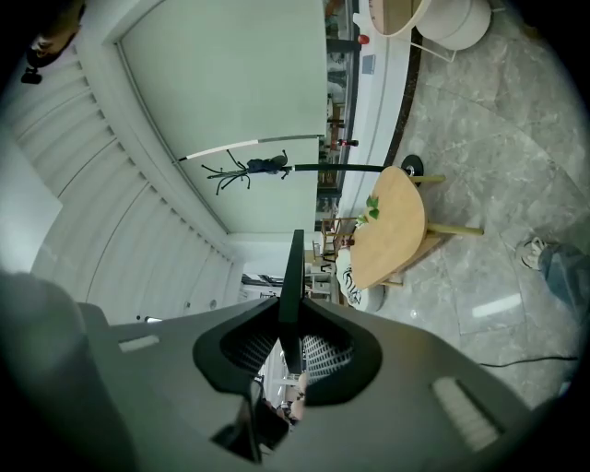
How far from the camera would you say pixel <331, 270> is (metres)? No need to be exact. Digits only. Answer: 2.4
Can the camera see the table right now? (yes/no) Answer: Yes
